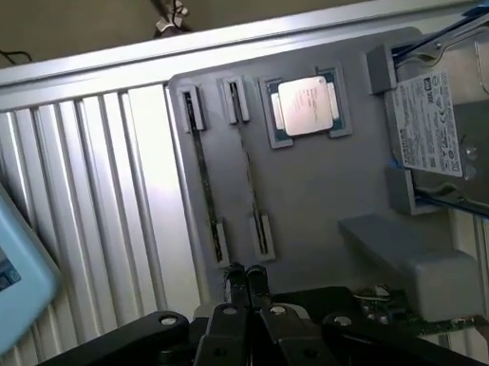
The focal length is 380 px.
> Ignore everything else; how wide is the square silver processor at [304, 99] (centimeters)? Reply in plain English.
In reality, the square silver processor at [304, 99] is 4.4 centimeters wide.
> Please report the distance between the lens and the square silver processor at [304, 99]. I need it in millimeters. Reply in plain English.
Relative to the camera, the square silver processor at [304, 99] sits at a depth of 288 millimeters.
